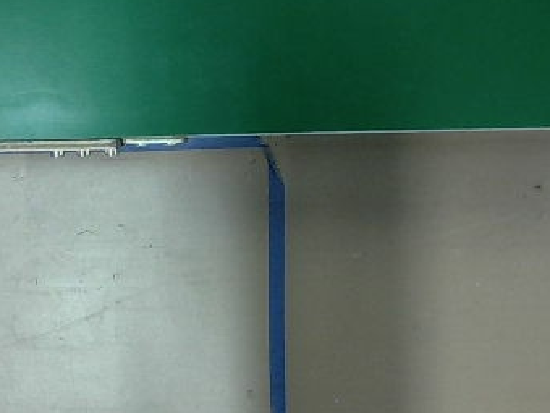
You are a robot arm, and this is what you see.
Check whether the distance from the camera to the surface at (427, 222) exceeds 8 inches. Yes.
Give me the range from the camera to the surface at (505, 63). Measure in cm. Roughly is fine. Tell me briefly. The range from the camera to the surface at (505, 63) is 39 centimeters.
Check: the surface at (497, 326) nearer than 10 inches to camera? No.
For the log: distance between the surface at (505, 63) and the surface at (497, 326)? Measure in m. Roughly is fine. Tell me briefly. The 3D distance between the surface at (505, 63) and the surface at (497, 326) comes to 0.18 meters.
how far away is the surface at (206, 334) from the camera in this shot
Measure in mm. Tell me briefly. Looking through the camera, the surface at (206, 334) is about 476 millimeters away.
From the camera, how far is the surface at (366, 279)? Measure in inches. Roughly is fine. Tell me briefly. The estimated depth of the surface at (366, 279) from the camera is 19 inches.
